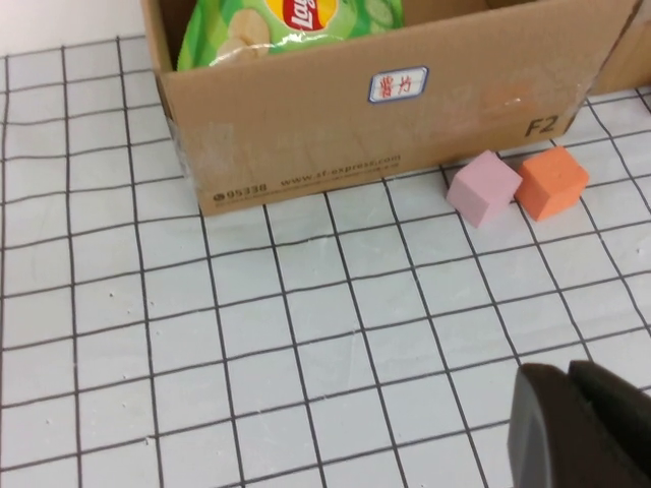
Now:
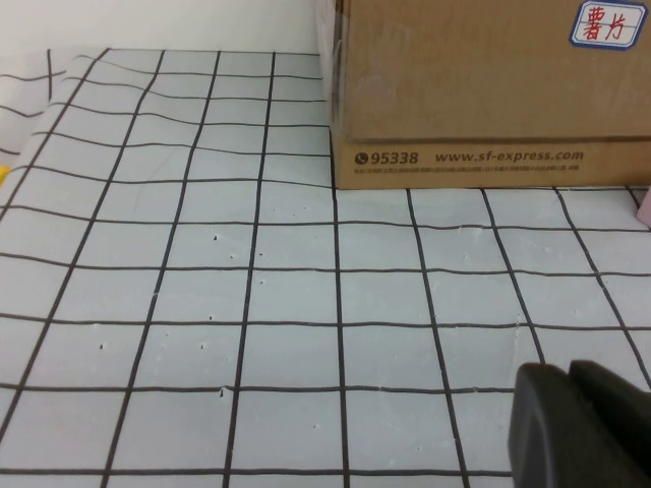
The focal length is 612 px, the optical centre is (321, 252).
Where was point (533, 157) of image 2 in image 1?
[360, 166]
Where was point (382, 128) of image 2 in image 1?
[229, 179]
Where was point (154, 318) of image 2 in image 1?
[80, 387]
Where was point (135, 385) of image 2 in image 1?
[82, 449]
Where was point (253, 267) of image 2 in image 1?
[149, 319]
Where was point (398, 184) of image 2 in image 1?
[255, 203]
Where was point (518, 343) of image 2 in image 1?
[354, 348]
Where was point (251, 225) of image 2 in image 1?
[138, 273]
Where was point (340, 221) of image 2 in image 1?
[211, 254]
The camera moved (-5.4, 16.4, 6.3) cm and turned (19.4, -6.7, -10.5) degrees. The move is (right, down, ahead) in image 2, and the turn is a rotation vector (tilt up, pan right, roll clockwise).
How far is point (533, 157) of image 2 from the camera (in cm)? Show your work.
Match in image 1: (360, 166)
Lens distortion: small
With the camera's turn undone = (360, 166) rotated by (-19.4, 6.7, 10.5) degrees = (430, 390)
Shift in y = 390 - 157 = 233 px
Pixels from centre = 390 - 252 = 138 px
Depth = (focal length * move down - pixels from centre * move ahead) / shift = (612 * 16.4 - 138 * 6.3) / 233 = (10036.8 - 869.4) / 233 = 9167.4 / 233 = 39.3 cm
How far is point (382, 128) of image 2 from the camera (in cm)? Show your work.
Match in image 1: (229, 179)
Lens distortion: small
With the camera's turn undone = (229, 179) rotated by (-19.4, 6.7, 10.5) degrees = (296, 378)
Shift in y = 378 - 128 = 250 px
Pixels from centre = 378 - 252 = 126 px
Depth = (focal length * move down - pixels from centre * move ahead) / shift = (612 * 16.4 - 126 * 6.3) / 250 = (10036.8 - 793.8) / 250 = 9243 / 250 = 37.0 cm
